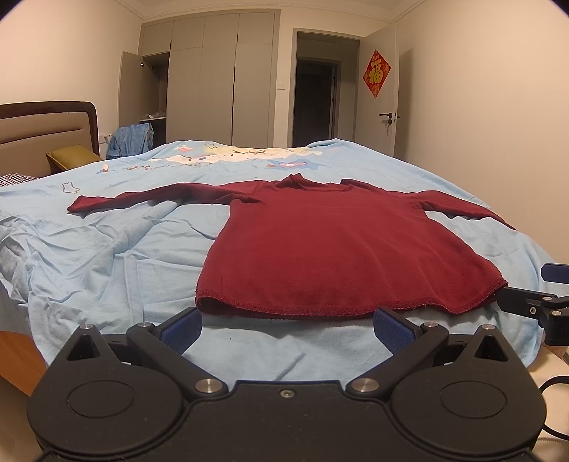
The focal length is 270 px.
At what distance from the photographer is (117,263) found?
26.8 cm

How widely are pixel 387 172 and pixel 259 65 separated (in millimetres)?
2519

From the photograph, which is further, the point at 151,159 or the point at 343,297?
the point at 151,159

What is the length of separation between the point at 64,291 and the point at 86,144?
209.8 centimetres

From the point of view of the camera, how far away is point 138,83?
7.989ft

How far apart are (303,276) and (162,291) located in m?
0.155

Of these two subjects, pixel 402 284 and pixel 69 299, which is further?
pixel 402 284

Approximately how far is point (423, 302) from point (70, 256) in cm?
46.4

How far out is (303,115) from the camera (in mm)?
4171

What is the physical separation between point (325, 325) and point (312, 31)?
3.384 meters

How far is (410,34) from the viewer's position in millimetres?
2024

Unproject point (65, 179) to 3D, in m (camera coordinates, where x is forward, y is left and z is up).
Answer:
(0.619, 0.730, 0.214)

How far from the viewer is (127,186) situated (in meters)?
0.658

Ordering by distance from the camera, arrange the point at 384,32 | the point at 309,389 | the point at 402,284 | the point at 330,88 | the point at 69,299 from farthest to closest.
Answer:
the point at 330,88 → the point at 384,32 → the point at 402,284 → the point at 69,299 → the point at 309,389

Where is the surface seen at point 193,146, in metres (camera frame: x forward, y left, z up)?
(1.642, 0.646, 0.673)

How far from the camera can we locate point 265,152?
151.3 cm

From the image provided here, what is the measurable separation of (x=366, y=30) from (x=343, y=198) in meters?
3.238

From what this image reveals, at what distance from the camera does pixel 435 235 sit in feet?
1.312

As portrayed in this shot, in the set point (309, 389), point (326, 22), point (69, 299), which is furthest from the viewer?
point (326, 22)

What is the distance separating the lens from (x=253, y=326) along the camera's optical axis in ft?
0.837

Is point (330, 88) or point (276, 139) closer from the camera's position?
point (276, 139)

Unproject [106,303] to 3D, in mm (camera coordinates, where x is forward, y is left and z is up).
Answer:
(220, 187, -60)

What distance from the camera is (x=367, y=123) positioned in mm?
2629
